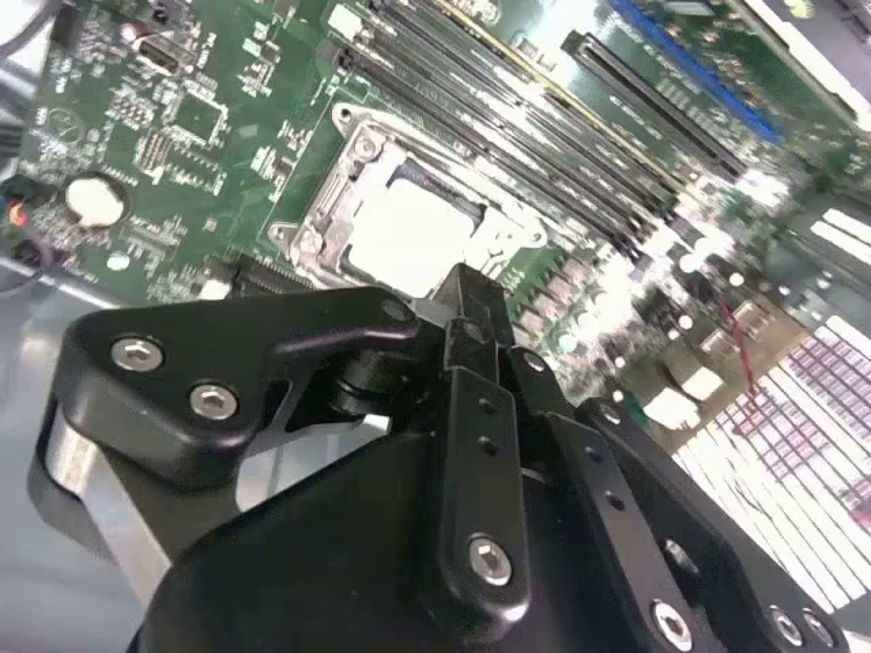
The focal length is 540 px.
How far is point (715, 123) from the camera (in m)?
0.167
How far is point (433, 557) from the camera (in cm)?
6.2
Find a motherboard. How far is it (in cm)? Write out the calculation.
Position in the image: (609, 155)
Edge pixels: (45, 64), (777, 230)
Apparent size = sqrt((777 - 45)**2 + (230 - 64)**2) = 751 px
Physical size ~ 23.6 cm
Depth = focal length * physical size / apparent size = 540 * 23.6 / 751 = 17.0 cm
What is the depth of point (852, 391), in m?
0.204
